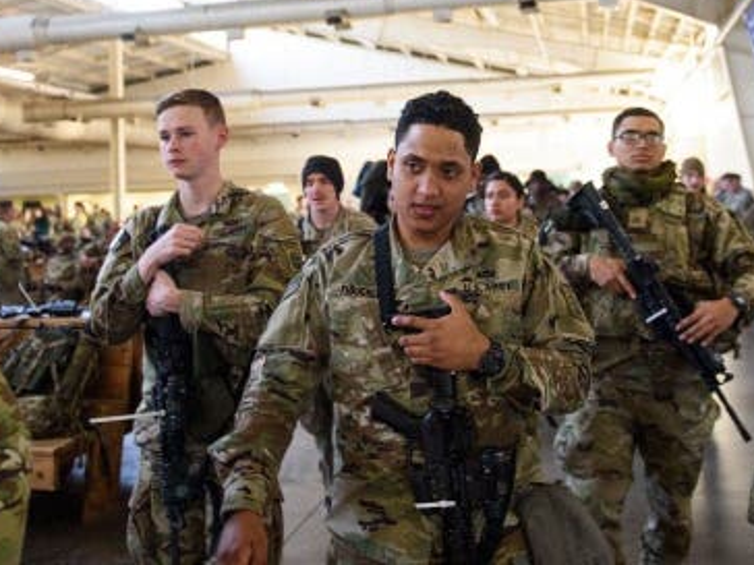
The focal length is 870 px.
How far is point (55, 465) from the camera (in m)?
3.963
